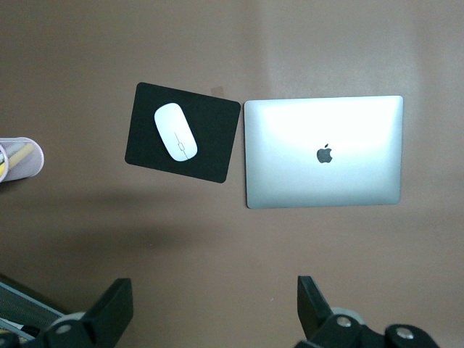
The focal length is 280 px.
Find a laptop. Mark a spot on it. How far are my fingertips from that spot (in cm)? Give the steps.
Where the fingertips would meet: at (216, 283), depth ~ 16.4 cm
Laptop: at (320, 151), depth ~ 54.3 cm
Ahead = object depth - fingertip depth = 54.3 - 16.4 = 37.9 cm
Right of the fingertips ~ 17.6 cm
Down from the fingertips ~ -11.1 cm
Total distance = sqrt(ahead**2 + right**2 + down**2) = sqrt(37.9**2 + 17.6**2 + (-11.1)**2) = 43.2 cm
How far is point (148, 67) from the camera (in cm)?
53.6
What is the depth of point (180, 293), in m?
0.590
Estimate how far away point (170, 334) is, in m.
0.602
